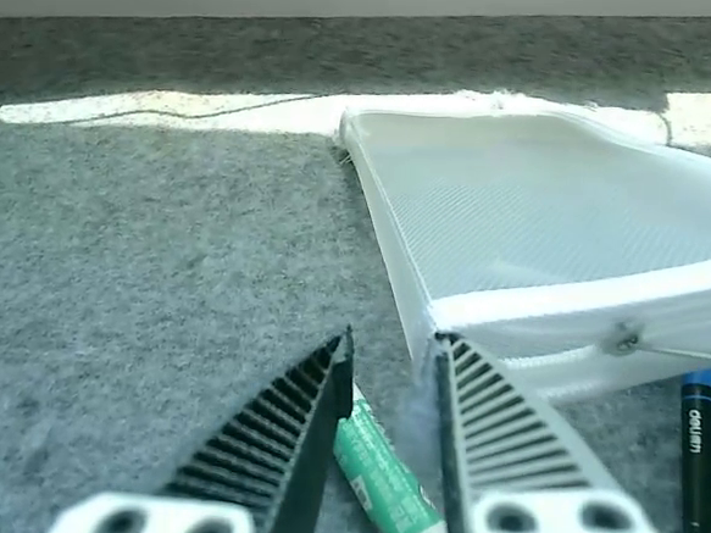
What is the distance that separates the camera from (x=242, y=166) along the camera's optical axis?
30.6 cm

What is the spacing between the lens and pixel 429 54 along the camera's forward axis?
1.259 feet

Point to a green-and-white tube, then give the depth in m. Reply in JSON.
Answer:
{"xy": [388, 483], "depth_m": 0.175}

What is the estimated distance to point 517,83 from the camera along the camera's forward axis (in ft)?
1.18

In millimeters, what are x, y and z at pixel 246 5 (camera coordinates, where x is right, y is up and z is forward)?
(-82, 197, 418)

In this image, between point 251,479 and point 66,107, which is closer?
point 251,479

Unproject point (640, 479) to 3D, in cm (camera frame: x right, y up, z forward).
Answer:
(10.1, -7.5, 19.3)

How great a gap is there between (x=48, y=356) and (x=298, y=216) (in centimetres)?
12.6

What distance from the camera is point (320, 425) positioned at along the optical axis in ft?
0.33

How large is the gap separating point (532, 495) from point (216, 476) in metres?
0.05

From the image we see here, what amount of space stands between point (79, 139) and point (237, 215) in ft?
0.38

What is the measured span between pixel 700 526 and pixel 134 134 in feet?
1.06

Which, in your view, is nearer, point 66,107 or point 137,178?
point 137,178

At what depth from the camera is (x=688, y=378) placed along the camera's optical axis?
0.644 ft

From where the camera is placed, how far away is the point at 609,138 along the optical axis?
0.30 metres

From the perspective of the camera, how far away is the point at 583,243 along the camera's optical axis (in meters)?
0.25

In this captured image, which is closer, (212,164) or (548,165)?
(548,165)

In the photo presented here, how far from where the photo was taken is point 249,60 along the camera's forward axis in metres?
0.38
